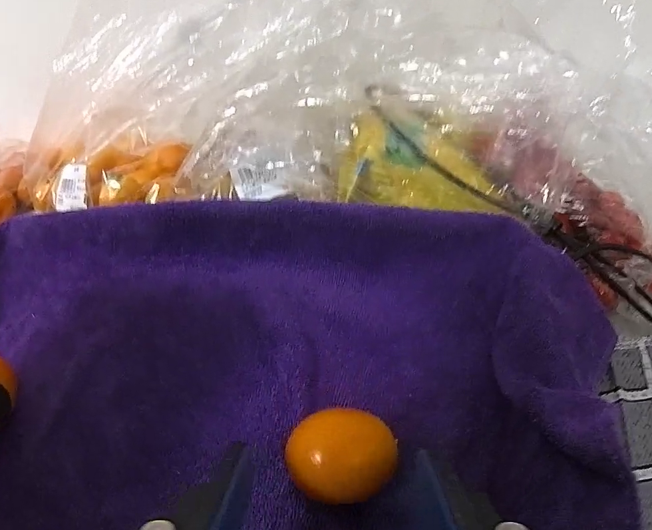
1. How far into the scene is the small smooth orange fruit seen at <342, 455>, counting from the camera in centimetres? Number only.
11.2
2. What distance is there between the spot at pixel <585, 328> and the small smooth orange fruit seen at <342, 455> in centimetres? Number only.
11.8
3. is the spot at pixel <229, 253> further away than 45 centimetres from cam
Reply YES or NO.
NO.
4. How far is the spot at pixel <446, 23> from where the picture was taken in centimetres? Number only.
17.9
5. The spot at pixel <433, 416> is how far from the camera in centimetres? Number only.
14.9
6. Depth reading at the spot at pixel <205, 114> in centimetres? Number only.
27.0
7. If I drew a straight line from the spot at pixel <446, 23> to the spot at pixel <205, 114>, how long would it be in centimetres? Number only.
17.0
